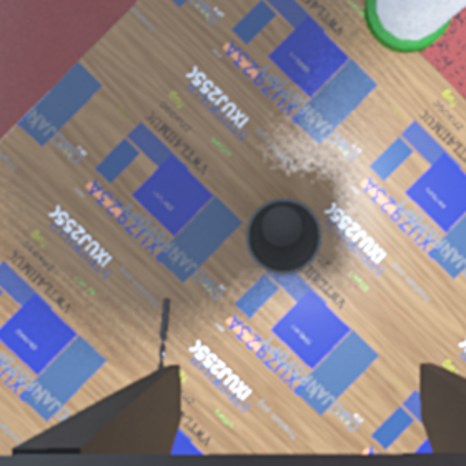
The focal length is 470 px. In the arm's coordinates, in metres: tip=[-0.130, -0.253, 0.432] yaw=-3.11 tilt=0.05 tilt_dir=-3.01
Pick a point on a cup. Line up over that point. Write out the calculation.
Cup: at (283, 237)
Going straight down, the gripper lands at: (280, 237)
Error right in the picture: about 0.004 m
Error up in the picture: about 0.000 m
Picture right, in the arm's axes = (cos(yaw), sin(yaw)) = (cos(-3.11), sin(-3.11)) = (-1.000, -0.032)
Picture up, in the arm's axes = (-sin(yaw), cos(yaw)) = (0.032, -1.000)
Move = error right * picture right + error up * picture up = 0.004 * (-1.000, -0.032) + 0.000 * (0.032, -1.000) = (-0.004, 0.000) m
Goal = tip + move = (-0.130, -0.253) + (-0.004, 0.000) = (-0.134, -0.253) m
Distance to move = sqrt((-0.004)^2 + 0.000^2) = 0.004 m
Lined up to begin with (within 0.02 m)? 0.004 < 0.02, so yes
